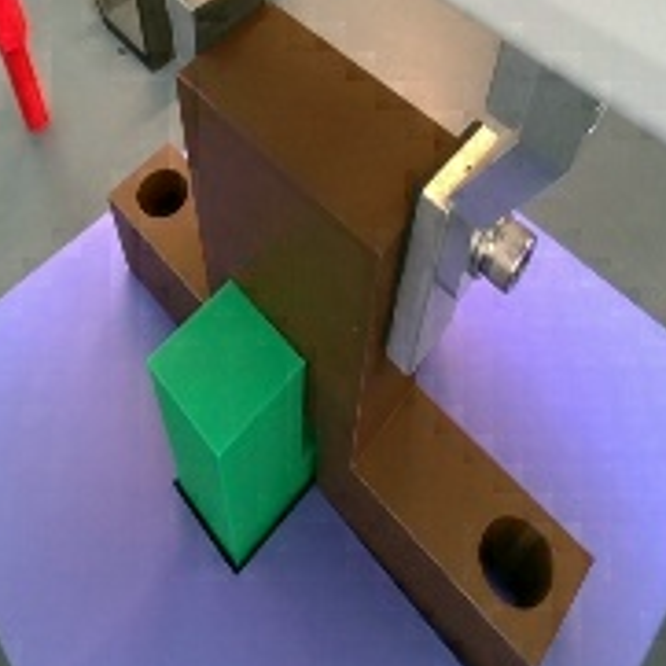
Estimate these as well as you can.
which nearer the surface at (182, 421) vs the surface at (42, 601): the surface at (182, 421)
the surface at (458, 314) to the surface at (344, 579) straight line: 3.6 in
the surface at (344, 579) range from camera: 7.1 in
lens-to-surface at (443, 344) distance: 8.8 in
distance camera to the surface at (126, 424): 7.9 in
